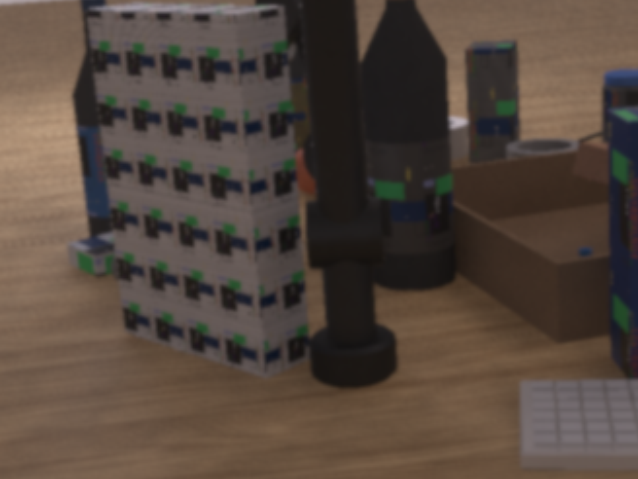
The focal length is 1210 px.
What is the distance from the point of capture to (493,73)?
5.483 ft

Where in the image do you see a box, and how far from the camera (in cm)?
(491, 98), 168.2 cm

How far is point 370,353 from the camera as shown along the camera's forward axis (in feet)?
3.294

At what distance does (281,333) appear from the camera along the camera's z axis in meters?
1.051

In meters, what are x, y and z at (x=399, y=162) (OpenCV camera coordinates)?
(0.081, -0.077, 1.206)

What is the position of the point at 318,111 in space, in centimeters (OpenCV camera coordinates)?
(-0.1, -10.0, 95.0)

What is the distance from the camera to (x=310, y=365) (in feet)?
3.514

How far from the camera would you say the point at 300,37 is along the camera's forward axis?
137.7 cm

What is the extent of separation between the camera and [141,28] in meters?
1.051

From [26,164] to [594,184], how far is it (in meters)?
0.973

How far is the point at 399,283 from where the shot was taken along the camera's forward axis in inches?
48.98

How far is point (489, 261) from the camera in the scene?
1201mm
